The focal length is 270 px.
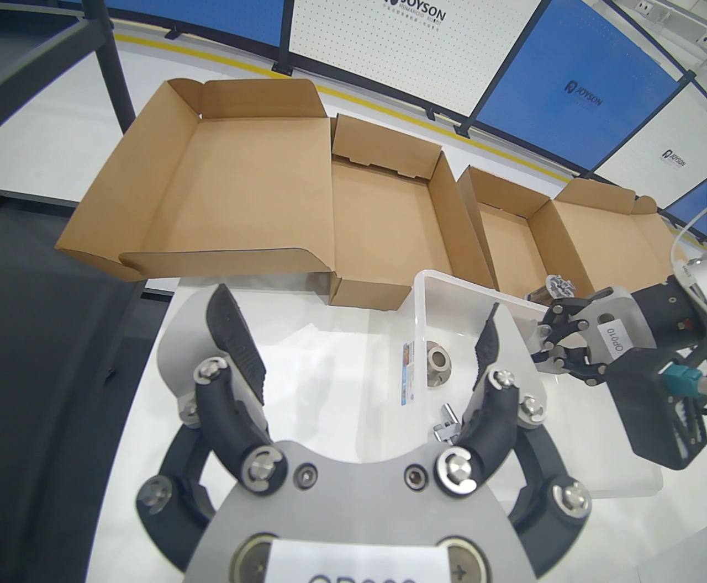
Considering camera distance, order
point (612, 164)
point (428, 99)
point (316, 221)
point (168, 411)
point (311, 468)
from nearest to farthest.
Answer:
point (311, 468), point (168, 411), point (316, 221), point (428, 99), point (612, 164)

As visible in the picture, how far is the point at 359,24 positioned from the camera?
5.023 feet

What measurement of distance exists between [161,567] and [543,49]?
274.1 centimetres

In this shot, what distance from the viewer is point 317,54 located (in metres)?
1.67

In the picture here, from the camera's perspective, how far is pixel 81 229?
0.24 m

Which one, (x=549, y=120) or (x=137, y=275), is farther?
(x=549, y=120)

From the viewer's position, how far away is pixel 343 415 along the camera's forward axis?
0.28m

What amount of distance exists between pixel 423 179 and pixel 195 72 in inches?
75.96

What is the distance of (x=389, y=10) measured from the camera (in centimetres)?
147.7

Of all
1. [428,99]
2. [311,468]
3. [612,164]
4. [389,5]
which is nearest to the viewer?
[311,468]

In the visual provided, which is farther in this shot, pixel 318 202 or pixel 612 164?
pixel 612 164

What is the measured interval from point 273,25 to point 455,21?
1.14 meters

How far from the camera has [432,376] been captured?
320mm

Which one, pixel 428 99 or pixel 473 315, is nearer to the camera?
pixel 473 315

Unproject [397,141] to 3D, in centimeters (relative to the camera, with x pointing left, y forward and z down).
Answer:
(-8.4, 45.6, -26.8)

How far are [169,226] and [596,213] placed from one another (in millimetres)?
770

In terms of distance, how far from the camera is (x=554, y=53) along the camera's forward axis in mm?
1611

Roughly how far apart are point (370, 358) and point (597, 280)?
0.42 metres

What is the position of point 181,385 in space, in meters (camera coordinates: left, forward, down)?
(0.054, 0.083, 0.029)

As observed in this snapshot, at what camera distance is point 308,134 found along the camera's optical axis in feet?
1.31

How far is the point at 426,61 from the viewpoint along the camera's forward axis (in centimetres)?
169.3

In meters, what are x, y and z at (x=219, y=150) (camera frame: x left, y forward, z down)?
(0.192, 0.378, -0.210)

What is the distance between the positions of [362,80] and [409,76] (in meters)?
0.33
